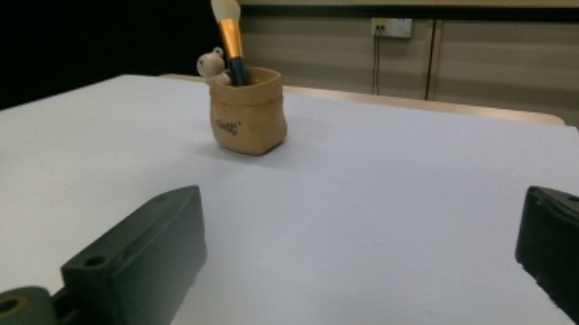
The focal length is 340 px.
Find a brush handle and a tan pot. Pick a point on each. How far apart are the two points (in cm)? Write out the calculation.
Brush handle: pixel (234, 63), depth ≈ 36.5 cm
Tan pot: pixel (248, 125), depth ≈ 34.5 cm
Gap across the image ≈ 7.3 cm
Depth gap = 36.5 - 34.5 = 2.0 cm
Straight-line distance = √(gap across the image² + depth gap²) = √(7.3² + 2.0²) = 7.6 cm
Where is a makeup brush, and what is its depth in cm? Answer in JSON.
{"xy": [227, 8], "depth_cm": 37.1}
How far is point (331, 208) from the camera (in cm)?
28.0
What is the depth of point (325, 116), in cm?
45.5
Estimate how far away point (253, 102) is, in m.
0.334
